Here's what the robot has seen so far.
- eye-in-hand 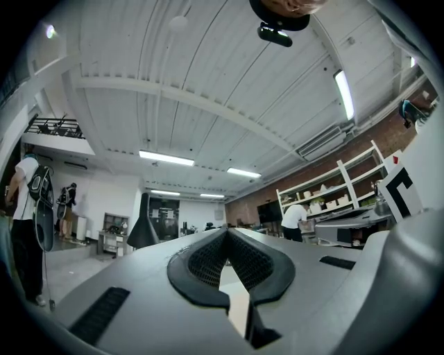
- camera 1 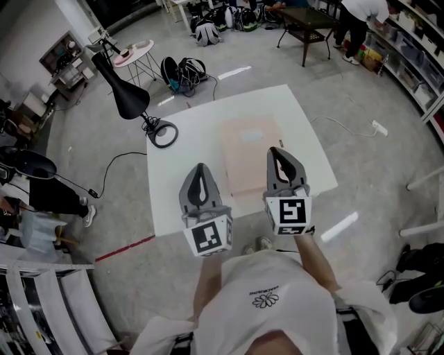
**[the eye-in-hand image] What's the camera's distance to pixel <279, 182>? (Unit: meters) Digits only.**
3.90

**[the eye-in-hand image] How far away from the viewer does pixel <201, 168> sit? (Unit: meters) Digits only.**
3.34

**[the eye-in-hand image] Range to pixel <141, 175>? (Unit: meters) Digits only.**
3.38

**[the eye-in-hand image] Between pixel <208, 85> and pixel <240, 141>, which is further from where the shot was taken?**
pixel <240, 141>

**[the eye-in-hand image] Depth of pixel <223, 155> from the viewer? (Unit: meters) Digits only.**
2.85

